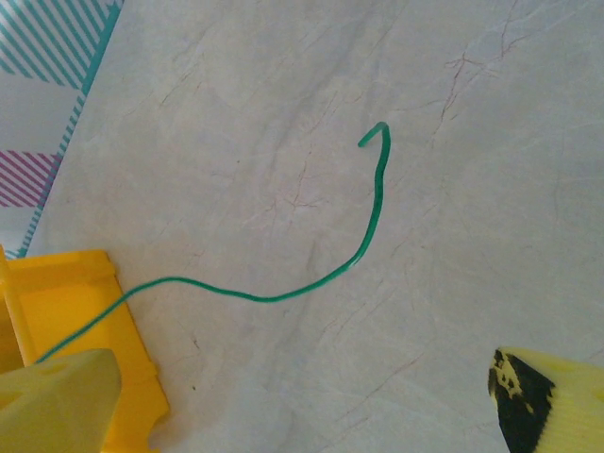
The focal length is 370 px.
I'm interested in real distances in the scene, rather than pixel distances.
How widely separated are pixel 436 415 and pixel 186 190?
0.192 m

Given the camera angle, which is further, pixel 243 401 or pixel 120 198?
pixel 120 198

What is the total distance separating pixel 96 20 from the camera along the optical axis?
31.0 cm

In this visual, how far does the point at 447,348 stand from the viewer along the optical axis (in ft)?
0.494

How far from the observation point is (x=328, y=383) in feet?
0.615

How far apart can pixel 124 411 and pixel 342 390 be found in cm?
16.0

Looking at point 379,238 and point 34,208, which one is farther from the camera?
point 34,208

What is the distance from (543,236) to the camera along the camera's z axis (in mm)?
128

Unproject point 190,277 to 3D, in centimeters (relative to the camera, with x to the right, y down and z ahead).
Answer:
(-7.3, 3.4, 25.1)

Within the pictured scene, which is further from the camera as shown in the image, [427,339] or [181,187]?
[181,187]

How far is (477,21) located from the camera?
5.35 inches

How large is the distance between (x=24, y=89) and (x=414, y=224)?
14.15 inches

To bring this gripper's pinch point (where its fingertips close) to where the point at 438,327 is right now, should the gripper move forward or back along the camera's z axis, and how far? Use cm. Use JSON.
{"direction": "forward", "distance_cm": 5.9}

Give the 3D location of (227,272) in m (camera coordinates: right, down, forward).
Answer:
(-0.043, 0.027, 0.228)

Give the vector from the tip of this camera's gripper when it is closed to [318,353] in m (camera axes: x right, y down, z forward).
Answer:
(0.009, 0.029, 0.097)

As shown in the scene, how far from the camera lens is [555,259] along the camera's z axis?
126 millimetres

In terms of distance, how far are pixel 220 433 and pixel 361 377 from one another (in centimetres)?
12.4

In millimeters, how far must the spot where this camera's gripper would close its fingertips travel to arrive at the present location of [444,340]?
83

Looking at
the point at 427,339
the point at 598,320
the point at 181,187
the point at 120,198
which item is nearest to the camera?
the point at 598,320

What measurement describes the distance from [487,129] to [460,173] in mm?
18

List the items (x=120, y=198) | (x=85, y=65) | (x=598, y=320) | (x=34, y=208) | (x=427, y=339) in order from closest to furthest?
(x=598, y=320)
(x=427, y=339)
(x=120, y=198)
(x=85, y=65)
(x=34, y=208)

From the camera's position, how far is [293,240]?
0.639ft

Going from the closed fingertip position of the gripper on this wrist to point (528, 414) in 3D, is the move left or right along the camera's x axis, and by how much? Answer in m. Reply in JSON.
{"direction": "right", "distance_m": 0.048}

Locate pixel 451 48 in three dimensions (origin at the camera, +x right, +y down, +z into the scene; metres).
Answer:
(0.059, -0.069, 0.142)

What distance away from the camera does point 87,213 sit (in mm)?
337

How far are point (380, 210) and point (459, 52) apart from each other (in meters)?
0.069

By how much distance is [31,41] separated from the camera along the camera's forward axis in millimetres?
299
